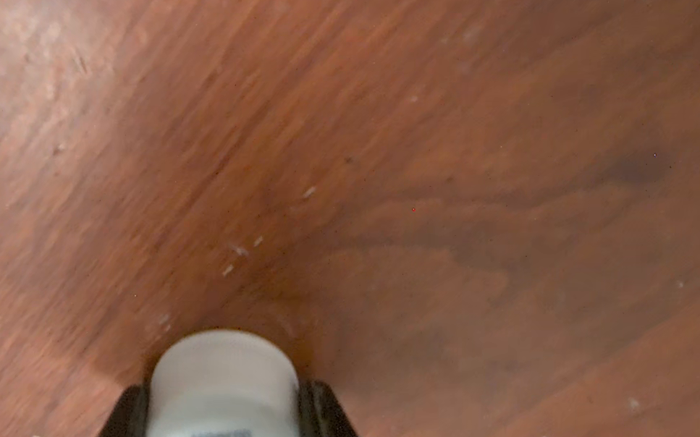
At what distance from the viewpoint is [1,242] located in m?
0.07

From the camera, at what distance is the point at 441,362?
0.11 m

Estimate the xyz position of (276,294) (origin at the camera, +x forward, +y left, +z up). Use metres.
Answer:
(0.090, 0.014, -0.012)

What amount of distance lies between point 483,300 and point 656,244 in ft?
0.10

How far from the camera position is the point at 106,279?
0.08 m

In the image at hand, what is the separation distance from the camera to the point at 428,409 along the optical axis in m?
0.11

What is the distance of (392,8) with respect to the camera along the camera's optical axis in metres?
0.07

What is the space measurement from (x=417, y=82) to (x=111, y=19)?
0.149ft

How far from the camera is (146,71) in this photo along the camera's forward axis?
0.211ft

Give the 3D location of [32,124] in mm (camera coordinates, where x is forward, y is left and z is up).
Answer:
(64, 48, 13)

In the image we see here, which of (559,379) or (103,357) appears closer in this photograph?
(103,357)

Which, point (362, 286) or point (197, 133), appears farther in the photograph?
point (362, 286)

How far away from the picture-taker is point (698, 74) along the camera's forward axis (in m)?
0.09

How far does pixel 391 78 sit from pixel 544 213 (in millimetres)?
36

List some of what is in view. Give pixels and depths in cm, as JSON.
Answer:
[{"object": "white cap", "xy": [219, 425], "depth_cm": 8.8}]

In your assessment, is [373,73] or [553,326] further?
[553,326]

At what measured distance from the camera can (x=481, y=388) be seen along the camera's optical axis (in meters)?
0.11
